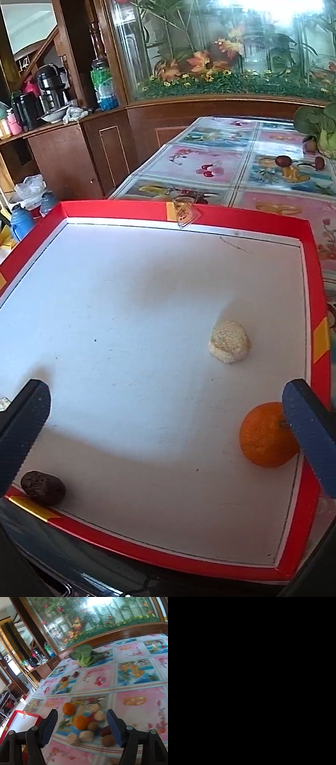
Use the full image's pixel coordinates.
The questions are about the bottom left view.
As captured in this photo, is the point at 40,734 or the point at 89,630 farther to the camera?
the point at 89,630

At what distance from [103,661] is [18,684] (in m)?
3.82

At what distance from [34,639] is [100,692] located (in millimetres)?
1684

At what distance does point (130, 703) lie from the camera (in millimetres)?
170

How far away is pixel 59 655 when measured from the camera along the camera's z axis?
1.47 m

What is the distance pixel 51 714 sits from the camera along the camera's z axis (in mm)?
92

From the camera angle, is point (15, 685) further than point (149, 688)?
Yes

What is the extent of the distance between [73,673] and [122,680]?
0.25 m

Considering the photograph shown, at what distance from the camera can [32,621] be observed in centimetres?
121.9

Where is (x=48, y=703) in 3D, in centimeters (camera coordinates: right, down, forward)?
(-14.0, 8.9, 32.5)

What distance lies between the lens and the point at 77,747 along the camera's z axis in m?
0.14

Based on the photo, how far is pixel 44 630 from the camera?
1.25 meters

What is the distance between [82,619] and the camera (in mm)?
1050

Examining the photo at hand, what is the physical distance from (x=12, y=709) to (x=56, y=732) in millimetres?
4138

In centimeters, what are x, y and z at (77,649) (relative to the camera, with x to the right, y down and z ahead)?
(-3.1, -14.8, 39.4)

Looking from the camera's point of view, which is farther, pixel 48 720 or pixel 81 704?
pixel 81 704

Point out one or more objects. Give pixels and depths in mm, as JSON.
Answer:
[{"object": "flowered tablecloth", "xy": [140, 704], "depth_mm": 154}, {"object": "brown fruit", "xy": [108, 740], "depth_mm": 117}, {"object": "red date", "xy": [105, 731], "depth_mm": 136}, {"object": "green leafy vegetable", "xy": [85, 655], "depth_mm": 382}]

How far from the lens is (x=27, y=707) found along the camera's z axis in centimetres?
37.2
